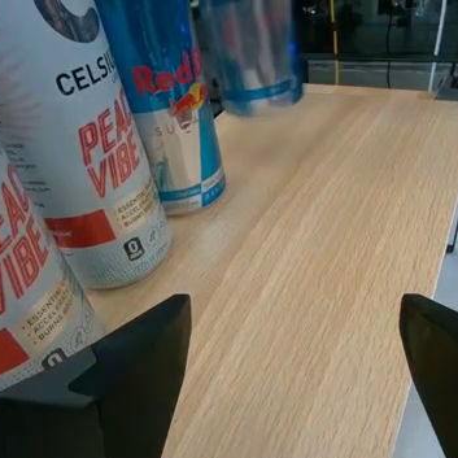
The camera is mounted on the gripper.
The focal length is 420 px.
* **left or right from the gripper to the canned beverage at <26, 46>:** left
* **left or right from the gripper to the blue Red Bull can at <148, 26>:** left
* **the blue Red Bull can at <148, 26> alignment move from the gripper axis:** 2 inches left / 3 inches up
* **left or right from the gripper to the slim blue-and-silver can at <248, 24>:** left
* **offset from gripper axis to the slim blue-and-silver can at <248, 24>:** 1 inch to the left / 3 inches up
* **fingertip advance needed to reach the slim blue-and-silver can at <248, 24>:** 6 inches
